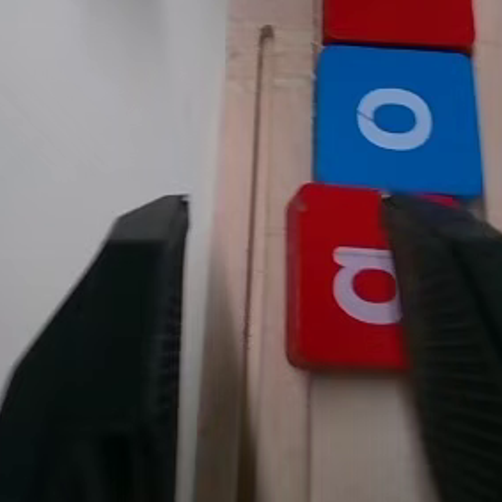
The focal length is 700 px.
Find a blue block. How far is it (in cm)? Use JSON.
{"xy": [396, 109], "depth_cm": 12.0}
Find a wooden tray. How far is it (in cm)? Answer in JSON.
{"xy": [314, 476], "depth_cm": 10.2}
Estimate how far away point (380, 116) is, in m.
0.120
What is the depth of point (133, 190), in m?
0.126
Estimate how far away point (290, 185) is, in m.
0.120
